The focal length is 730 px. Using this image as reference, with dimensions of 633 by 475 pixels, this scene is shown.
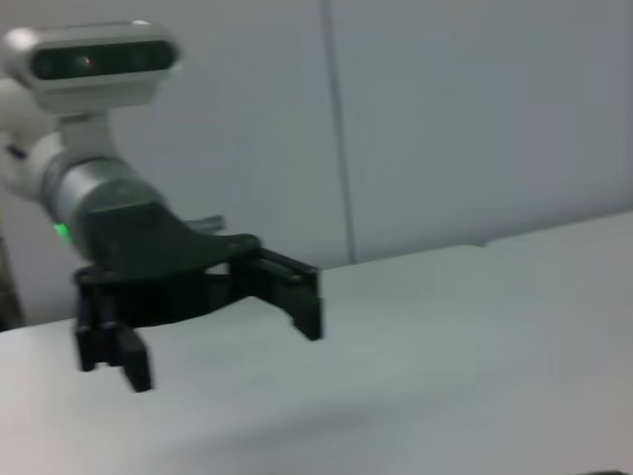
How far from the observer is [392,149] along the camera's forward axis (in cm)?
89.6

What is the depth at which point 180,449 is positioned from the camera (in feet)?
1.862

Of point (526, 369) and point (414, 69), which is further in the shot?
point (414, 69)

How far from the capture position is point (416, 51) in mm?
863

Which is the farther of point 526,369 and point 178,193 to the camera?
point 178,193

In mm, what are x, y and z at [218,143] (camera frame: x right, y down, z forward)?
(-113, -109, 842)

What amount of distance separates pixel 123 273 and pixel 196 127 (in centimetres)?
47.1

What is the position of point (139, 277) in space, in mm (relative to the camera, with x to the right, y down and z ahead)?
(-92, 21, 380)

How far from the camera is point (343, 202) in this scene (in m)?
0.903

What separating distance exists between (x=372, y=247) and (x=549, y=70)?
30.4 cm

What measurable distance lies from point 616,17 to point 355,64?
1.083ft

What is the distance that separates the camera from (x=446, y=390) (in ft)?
1.989

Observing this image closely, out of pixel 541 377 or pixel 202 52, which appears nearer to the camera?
pixel 541 377

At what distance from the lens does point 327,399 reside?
0.613 m

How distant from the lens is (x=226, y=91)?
82.5 cm

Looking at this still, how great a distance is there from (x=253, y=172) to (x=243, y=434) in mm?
370

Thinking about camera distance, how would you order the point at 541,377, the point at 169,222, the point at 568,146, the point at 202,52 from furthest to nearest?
1. the point at 568,146
2. the point at 202,52
3. the point at 541,377
4. the point at 169,222

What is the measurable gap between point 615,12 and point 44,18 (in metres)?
0.659

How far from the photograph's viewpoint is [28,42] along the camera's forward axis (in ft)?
1.395

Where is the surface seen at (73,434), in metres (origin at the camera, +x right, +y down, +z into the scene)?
(-0.201, 0.163, 0.605)

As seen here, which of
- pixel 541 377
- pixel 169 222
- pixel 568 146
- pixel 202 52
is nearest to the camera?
pixel 169 222

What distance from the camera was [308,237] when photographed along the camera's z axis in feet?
2.977

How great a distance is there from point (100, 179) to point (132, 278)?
9.5 centimetres
